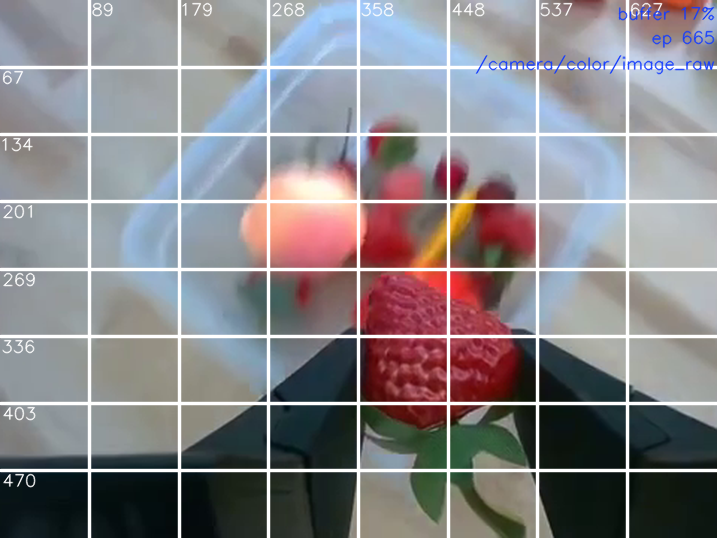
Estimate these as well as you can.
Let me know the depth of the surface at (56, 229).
11.9 in

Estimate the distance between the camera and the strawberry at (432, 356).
3.7 in

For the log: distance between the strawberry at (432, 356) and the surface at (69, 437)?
9.9 in

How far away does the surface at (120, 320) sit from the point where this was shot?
11.1 in

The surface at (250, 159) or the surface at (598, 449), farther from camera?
The surface at (250, 159)

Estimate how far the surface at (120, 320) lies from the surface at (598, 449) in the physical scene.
10.7 in

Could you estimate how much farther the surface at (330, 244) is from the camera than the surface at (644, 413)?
6.2 in

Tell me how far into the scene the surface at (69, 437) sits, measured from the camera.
10.6 in

